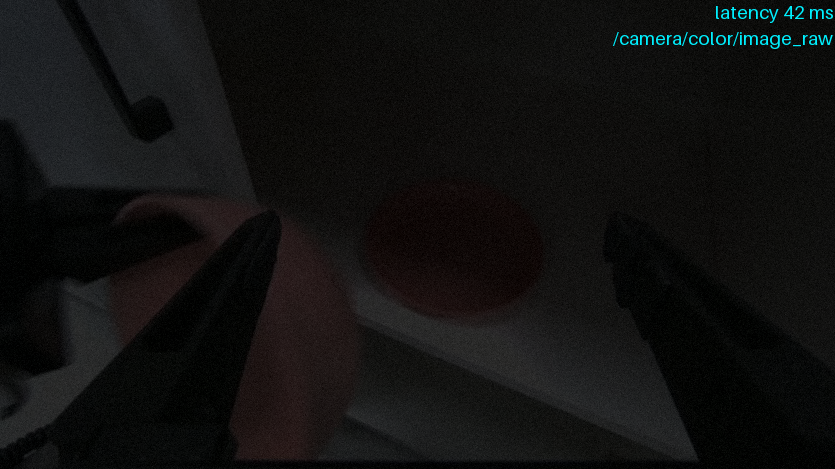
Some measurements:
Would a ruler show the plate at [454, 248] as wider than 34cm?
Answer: no
